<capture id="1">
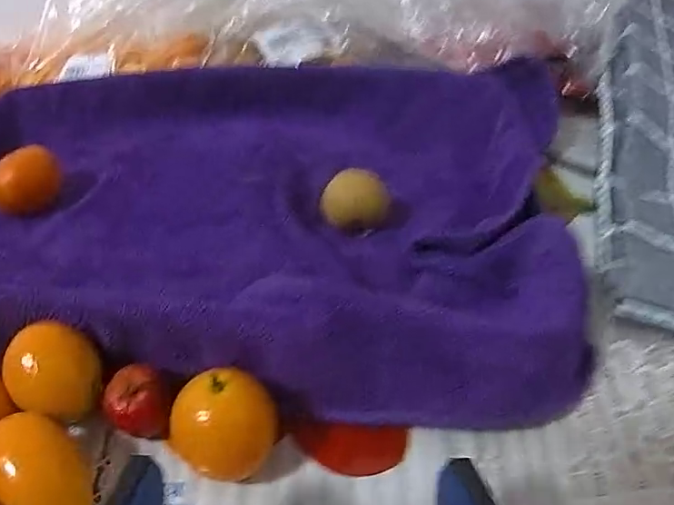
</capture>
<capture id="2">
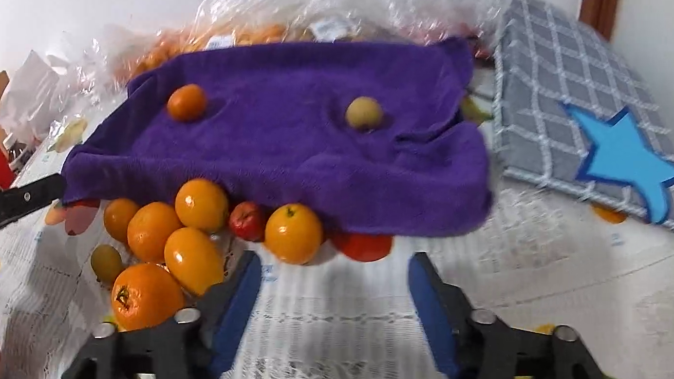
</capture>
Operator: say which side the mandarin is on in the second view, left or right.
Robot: left
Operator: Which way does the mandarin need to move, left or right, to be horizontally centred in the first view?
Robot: right
